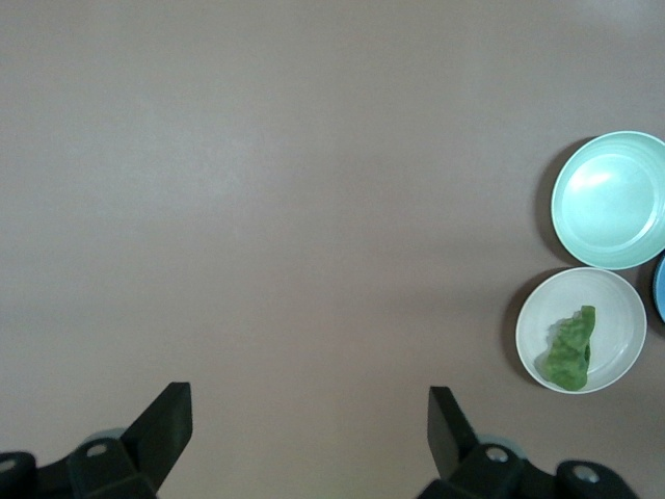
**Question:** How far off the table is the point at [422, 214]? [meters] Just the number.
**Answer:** 0.000

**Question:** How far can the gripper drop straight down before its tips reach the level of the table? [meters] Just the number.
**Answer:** 0.446

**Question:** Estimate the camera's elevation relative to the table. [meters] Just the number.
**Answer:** 0.601

